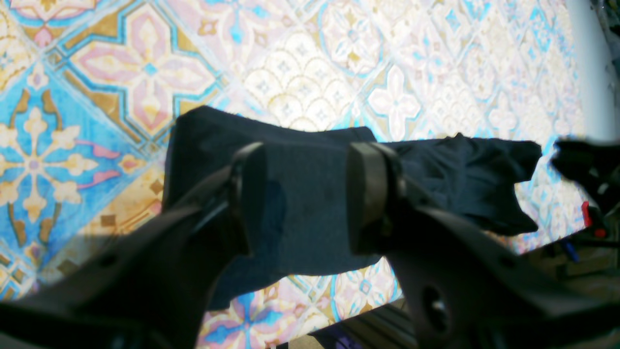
how far apart the point at column 53, row 178 and the point at column 55, row 191
Measure in metres.
=> 0.008 m.
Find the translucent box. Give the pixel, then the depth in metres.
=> This image doesn't seem to have a translucent box in it.
How far is the table located at column 145, row 68 from where the picture was taken, in metres?
=> 0.185 m.
Which is nearest the camera out of the t-shirt located at column 460, row 170 and the point at column 148, row 166?
=> The point at column 148, row 166.
How far would I have to move to get from the point at column 161, row 191 to the point at column 481, row 192 in a straight line, in metres?
=> 0.380 m.
